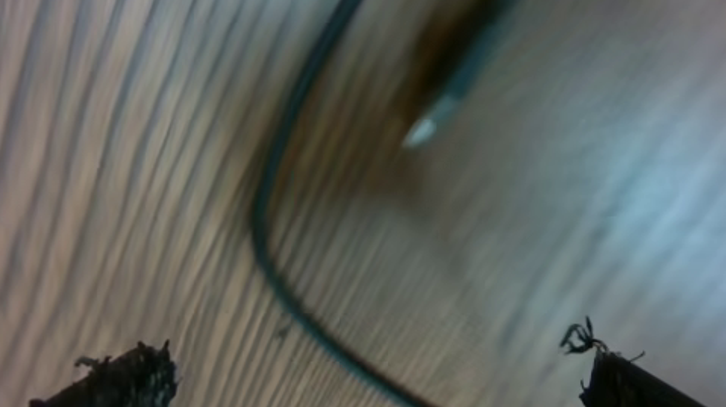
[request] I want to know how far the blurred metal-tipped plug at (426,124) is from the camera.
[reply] approximately 5.4 inches
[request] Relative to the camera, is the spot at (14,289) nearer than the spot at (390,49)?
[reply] nope
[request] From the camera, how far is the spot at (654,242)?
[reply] approximately 5.7 inches
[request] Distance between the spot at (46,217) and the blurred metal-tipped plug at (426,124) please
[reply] approximately 4.7 inches
